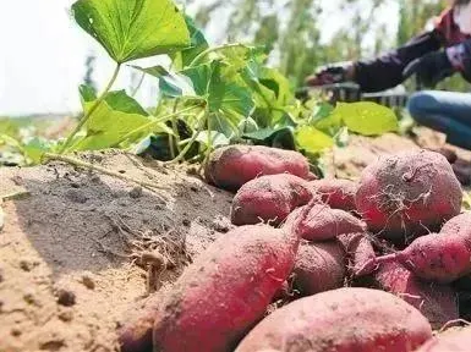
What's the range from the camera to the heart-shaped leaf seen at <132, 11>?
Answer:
44.3 inches
